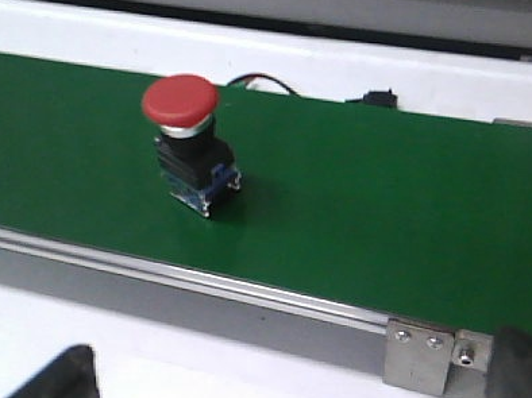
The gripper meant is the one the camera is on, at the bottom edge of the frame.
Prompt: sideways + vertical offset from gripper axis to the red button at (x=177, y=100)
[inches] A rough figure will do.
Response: left by 2, up by 0

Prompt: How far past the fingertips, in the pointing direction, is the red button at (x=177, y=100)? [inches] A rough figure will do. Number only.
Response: 9

